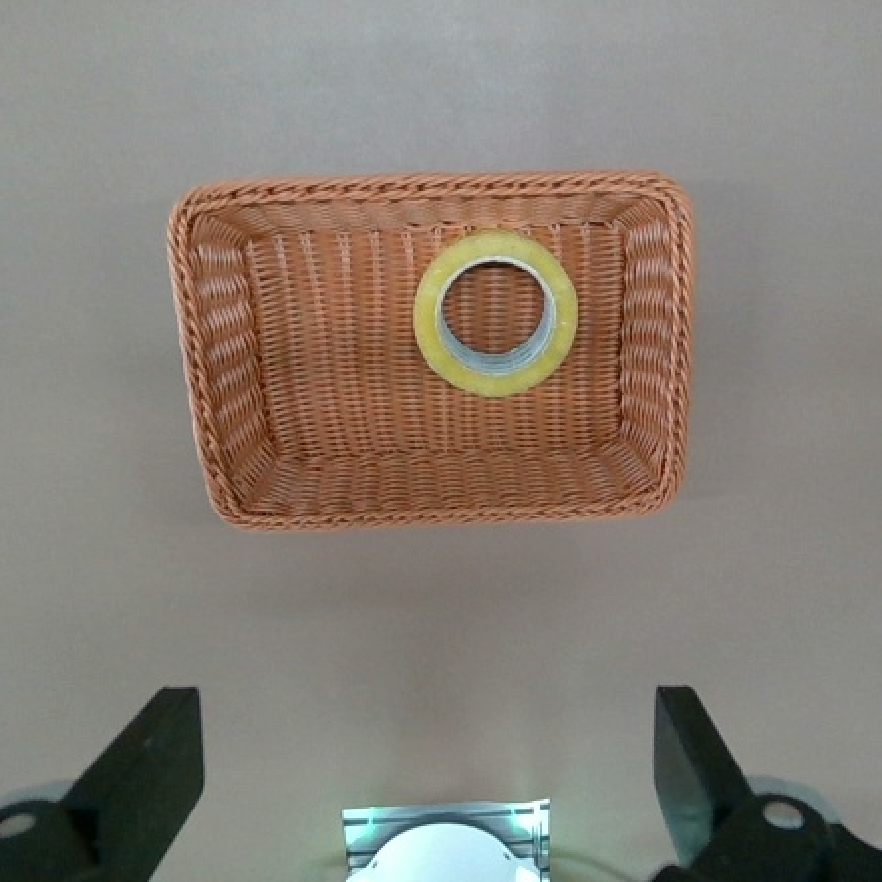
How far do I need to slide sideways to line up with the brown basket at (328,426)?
10.6 cm left
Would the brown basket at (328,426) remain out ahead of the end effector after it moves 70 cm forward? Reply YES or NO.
NO
